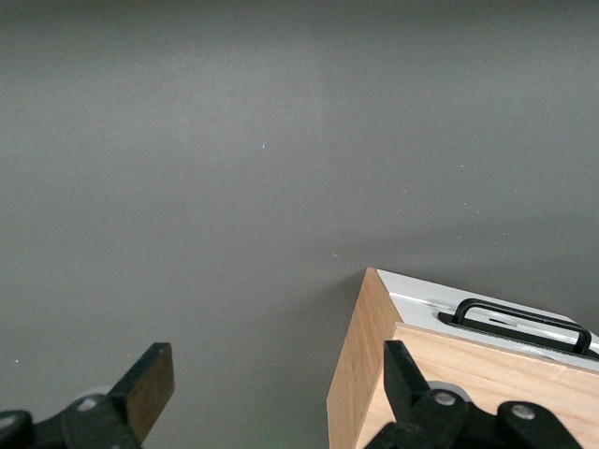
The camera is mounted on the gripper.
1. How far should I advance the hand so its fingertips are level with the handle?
approximately 252mm
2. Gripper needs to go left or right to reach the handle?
right
